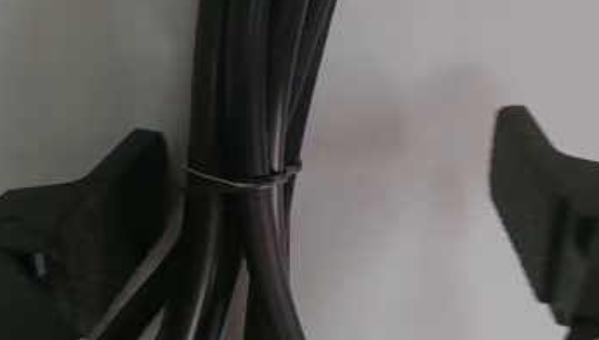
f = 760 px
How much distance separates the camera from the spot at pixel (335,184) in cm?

From where the picture was taken, the spot at pixel (335,184) is about 18.0 cm away.

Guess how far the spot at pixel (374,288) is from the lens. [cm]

Along the camera's viewing axis, the spot at pixel (374,288) is 18.8 cm out.

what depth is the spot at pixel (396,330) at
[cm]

The camera's distance to the spot at pixel (396,330) comes out to 19.2 cm.

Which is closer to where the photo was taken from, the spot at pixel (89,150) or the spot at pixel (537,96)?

Of the spot at pixel (89,150) and the spot at pixel (537,96), nearest the camera position is the spot at pixel (89,150).

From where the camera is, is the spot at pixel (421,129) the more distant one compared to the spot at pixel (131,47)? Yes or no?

yes

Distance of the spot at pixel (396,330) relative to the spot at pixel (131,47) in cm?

Measured in 3D, the distance from the spot at pixel (131,47) to the spot at pixel (396,330) is 9.5 cm.

